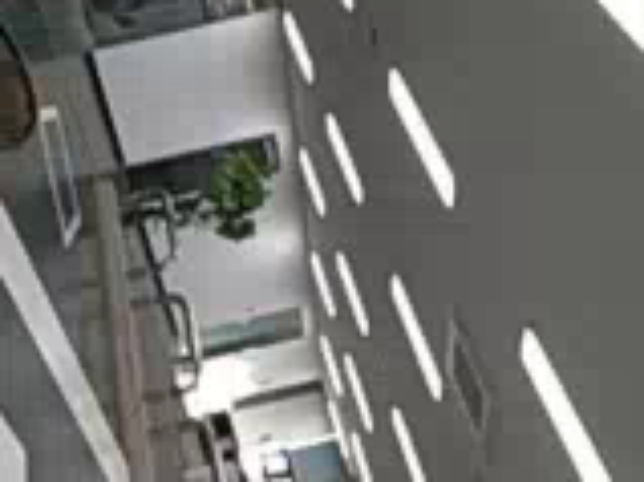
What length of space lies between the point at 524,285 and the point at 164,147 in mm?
5915

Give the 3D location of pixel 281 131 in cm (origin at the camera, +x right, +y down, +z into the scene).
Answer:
(-48.4, -126.4, 1007.2)

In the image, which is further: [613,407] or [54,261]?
[54,261]

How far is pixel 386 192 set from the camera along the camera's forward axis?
7.359 m

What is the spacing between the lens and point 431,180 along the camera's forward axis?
610.8 cm

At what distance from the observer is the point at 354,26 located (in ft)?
23.165

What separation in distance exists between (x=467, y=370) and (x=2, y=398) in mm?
3452

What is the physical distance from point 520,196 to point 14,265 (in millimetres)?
2750

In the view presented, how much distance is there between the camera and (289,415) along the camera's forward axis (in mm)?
10395

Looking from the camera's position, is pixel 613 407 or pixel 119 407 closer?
pixel 613 407

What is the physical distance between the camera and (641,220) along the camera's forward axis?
11.432ft

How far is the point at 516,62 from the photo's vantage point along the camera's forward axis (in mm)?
4336

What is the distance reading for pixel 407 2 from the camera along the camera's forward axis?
579.7cm

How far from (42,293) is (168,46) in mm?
5194

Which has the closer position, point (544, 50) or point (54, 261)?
point (544, 50)

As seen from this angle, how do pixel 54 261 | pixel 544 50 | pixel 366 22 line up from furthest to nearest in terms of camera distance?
pixel 366 22 → pixel 54 261 → pixel 544 50

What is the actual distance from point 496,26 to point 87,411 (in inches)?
139.75

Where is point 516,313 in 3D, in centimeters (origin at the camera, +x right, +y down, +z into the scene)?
(108.3, 40.6, 511.7)

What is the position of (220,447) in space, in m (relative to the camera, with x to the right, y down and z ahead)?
(-1.197, 2.391, 10.259)

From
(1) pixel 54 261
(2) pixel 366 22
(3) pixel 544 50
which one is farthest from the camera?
(2) pixel 366 22

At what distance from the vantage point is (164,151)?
32.514 ft

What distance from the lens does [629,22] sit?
126.59 inches

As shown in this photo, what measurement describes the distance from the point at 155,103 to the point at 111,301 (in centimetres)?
298.5
